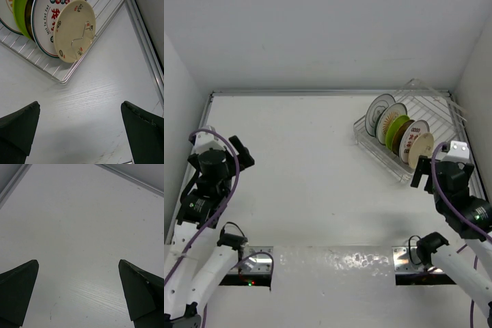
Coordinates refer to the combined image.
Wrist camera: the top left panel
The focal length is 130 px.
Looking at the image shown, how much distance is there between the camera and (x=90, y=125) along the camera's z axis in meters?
0.351

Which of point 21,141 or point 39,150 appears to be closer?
point 21,141

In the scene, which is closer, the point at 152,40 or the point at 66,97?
the point at 66,97

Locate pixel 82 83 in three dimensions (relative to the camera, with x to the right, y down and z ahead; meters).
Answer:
(0.001, 0.003, 0.377)

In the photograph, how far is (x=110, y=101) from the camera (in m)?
0.368

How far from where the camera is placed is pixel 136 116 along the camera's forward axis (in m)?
0.107

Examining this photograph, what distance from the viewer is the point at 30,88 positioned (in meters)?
0.367

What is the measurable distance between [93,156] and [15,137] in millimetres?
294

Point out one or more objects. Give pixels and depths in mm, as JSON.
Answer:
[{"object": "cream plate", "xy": [74, 30], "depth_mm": 333}, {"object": "metal rail", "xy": [151, 68], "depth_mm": 398}]

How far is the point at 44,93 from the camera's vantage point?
0.365 meters

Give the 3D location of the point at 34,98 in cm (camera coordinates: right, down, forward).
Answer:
(-12.7, 4.5, 36.1)

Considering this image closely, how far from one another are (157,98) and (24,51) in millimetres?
405

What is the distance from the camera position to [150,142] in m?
0.086

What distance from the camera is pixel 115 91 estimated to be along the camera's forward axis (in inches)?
14.78

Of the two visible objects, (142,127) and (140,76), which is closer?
(142,127)

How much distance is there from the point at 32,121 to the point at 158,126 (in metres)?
0.104

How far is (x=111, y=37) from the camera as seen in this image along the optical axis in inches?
16.30

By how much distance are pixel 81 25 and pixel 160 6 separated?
0.232 meters
